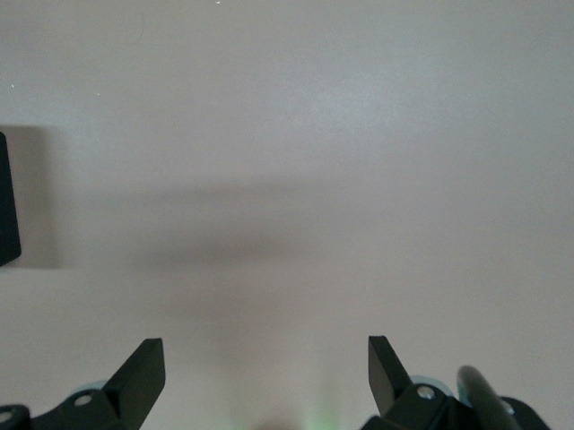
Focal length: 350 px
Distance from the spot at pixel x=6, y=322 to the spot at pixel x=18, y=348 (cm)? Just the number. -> 5.7
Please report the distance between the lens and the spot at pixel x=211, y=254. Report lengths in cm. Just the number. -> 61.4
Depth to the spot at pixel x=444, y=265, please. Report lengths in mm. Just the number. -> 606
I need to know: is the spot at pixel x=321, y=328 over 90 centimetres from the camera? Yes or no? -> no
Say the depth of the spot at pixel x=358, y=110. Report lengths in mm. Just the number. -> 555
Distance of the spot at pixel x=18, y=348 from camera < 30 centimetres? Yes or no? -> no
